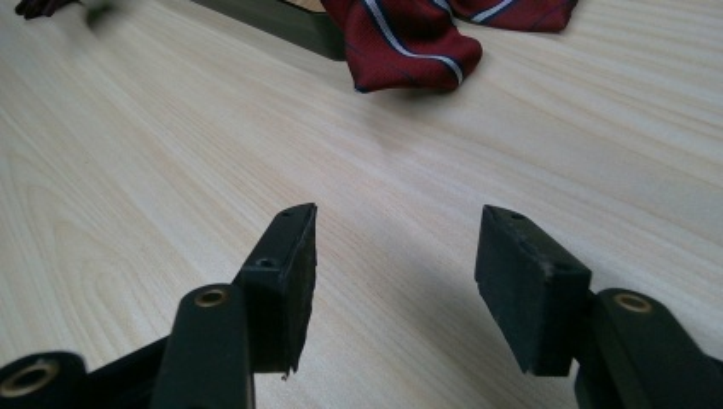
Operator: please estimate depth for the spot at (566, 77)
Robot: 16 cm.
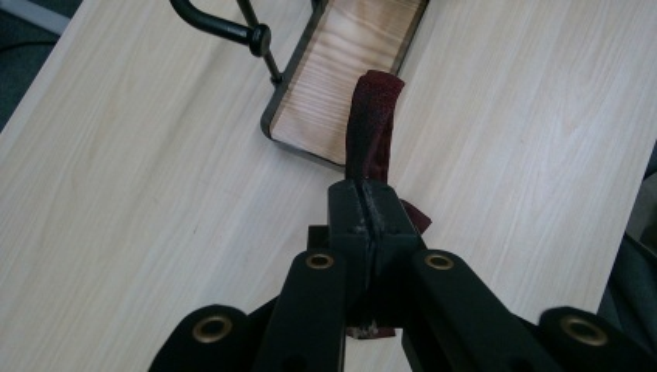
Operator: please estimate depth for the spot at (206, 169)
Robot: 33 cm.
